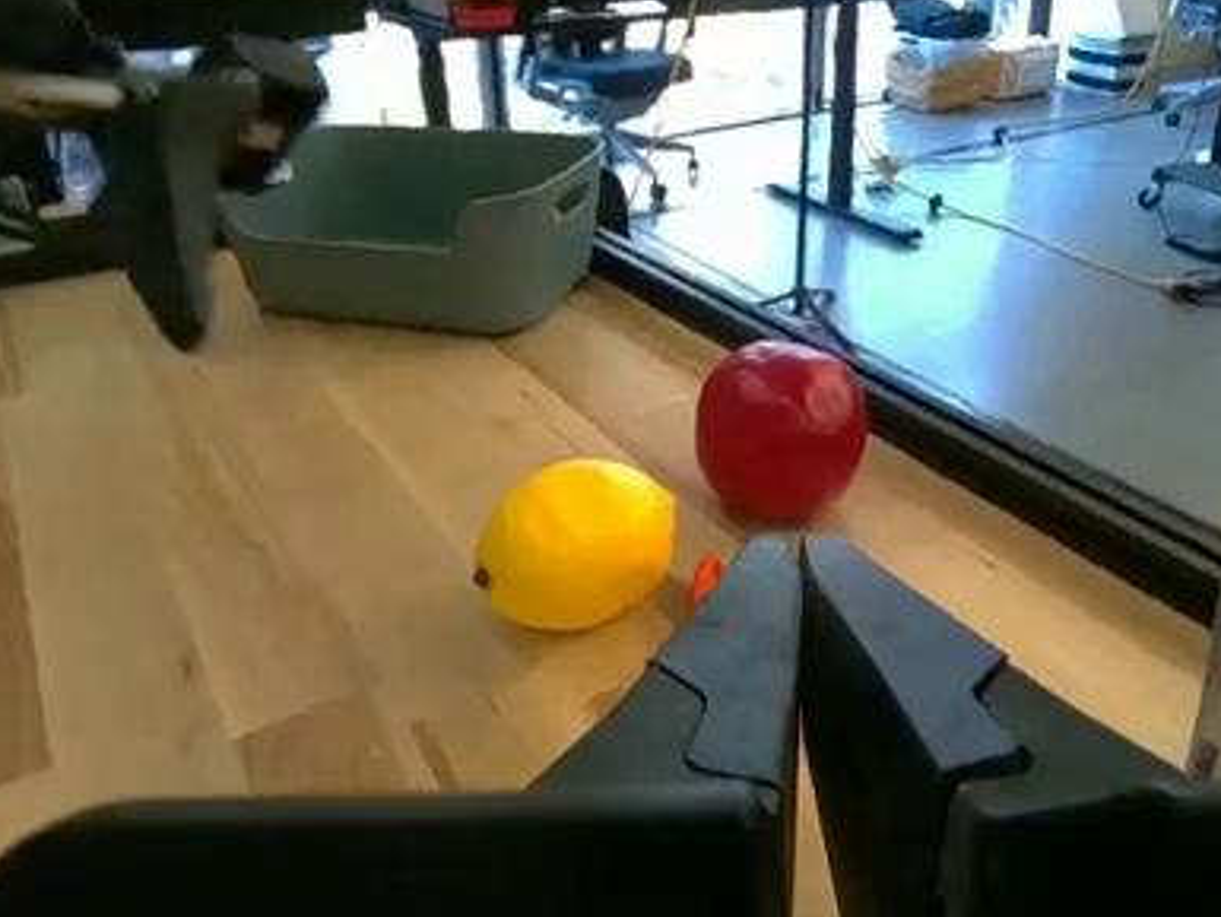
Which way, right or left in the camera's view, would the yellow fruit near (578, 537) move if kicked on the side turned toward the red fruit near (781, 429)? left
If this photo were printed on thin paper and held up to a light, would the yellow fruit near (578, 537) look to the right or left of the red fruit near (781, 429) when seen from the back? right
